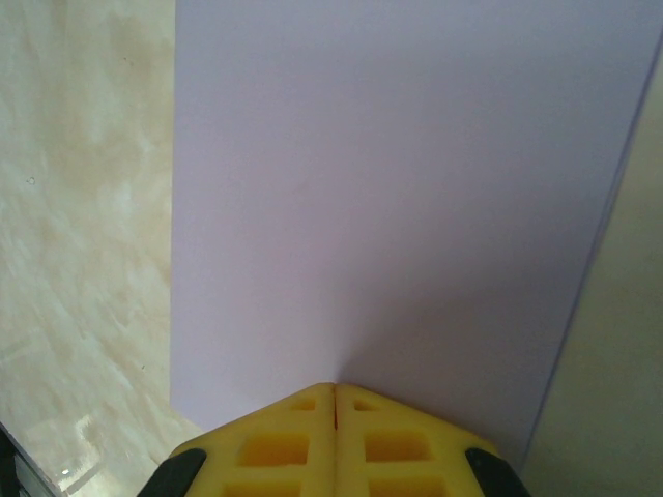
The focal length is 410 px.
shallower of the surface at (416, 134) and the surface at (190, 113): the surface at (416, 134)
depth to the surface at (615, 241): 58 millimeters
depth of the surface at (496, 310): 70 millimeters
measured depth of the surface at (341, 147): 81 millimeters
distance the surface at (190, 113) to the surface at (416, 134): 63 millimeters
